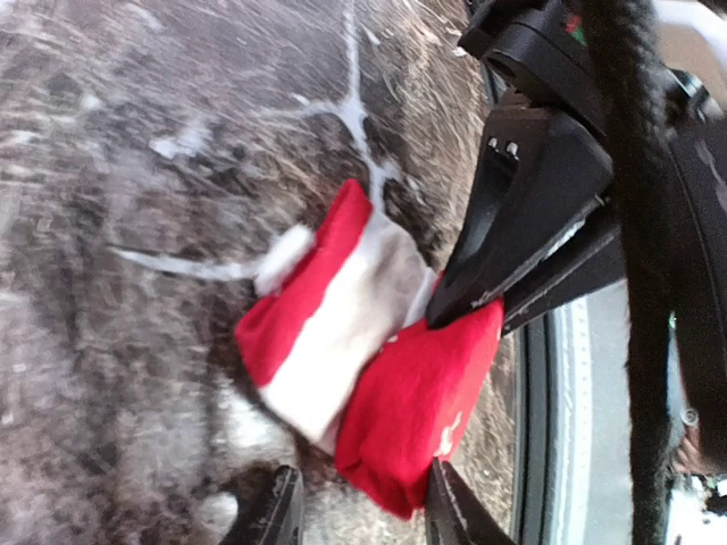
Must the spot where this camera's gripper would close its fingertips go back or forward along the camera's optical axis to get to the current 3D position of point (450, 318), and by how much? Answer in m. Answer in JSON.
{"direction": "forward", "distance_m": 0.021}

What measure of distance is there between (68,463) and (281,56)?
141 mm

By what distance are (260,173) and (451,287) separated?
0.216 feet

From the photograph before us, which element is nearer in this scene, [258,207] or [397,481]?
[397,481]

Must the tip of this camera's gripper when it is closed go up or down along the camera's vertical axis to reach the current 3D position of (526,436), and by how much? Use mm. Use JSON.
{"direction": "down", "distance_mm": 36}

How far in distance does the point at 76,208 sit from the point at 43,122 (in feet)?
0.085

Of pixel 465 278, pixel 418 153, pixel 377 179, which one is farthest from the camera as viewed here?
pixel 418 153

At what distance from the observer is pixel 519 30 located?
0.065m

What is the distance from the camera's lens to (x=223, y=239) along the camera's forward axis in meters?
0.099

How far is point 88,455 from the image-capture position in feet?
0.216

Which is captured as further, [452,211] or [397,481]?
[452,211]

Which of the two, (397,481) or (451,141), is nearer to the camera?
(397,481)

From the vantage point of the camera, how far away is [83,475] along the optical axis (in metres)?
0.064

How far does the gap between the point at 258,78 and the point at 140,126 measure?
0.151 feet

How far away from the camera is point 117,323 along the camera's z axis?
0.078 m

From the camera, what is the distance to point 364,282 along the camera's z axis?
12.0 cm

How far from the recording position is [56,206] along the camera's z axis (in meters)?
0.072

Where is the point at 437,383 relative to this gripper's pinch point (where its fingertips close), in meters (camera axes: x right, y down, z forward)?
(0.019, -0.024, 0.006)

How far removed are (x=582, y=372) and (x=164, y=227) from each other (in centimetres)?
27.6

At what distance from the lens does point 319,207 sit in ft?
0.403

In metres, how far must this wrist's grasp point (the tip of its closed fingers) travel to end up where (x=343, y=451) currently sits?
0.011

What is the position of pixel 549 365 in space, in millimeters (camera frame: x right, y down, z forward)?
(120, 56, 215)

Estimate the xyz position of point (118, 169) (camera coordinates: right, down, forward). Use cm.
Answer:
(-5.9, -2.6, 8.3)

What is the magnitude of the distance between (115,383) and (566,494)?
0.853ft

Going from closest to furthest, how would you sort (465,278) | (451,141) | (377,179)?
(465,278)
(377,179)
(451,141)

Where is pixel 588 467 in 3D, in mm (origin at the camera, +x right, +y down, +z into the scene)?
(179, 147, 235)

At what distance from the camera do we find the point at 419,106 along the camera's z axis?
0.577ft
